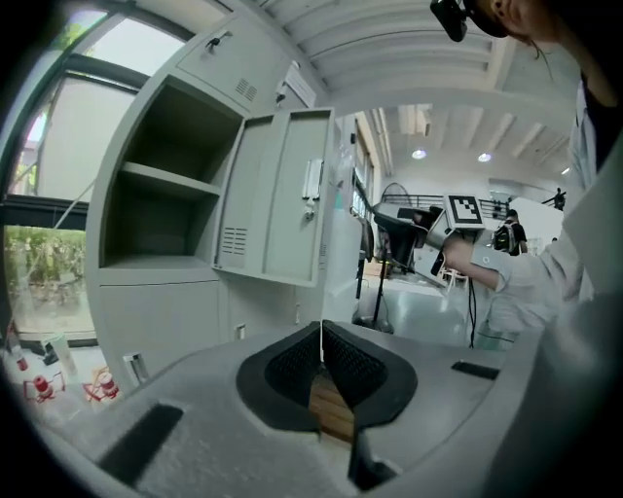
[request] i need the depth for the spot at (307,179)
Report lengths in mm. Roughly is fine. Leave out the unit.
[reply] 290
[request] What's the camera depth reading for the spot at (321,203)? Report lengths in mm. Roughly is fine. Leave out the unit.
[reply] 282
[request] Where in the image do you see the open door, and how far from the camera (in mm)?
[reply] (277,198), 305 millimeters
